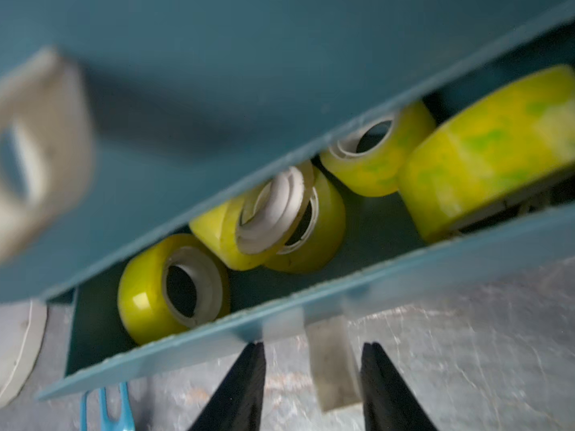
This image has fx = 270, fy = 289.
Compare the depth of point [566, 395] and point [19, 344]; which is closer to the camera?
Point [566, 395]
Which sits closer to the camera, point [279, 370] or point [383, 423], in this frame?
Point [383, 423]
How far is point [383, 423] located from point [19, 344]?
About 49.5cm
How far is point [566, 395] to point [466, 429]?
About 5.1cm
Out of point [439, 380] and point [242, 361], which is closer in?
Point [242, 361]
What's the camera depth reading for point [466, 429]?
About 14.2cm
